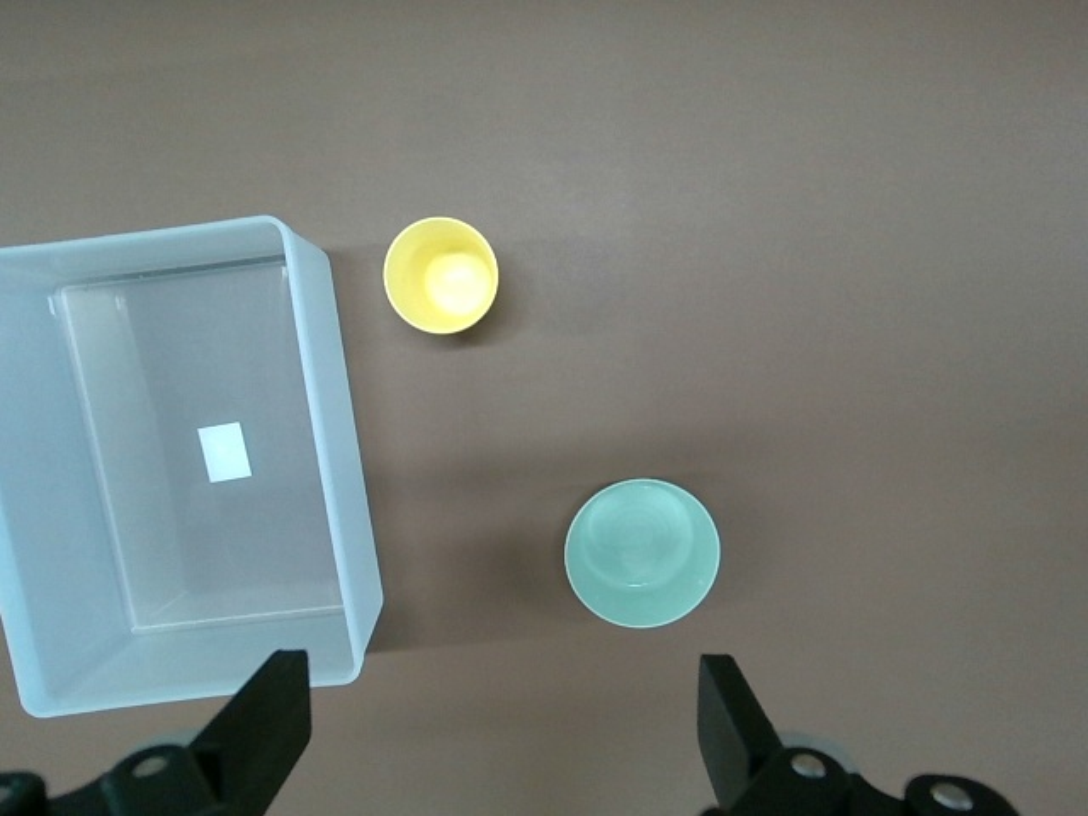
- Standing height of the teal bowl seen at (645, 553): 1.2 in
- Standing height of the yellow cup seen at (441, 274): 1.4 in
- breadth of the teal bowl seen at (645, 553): 4.9 in
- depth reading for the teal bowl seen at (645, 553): 22.0 in
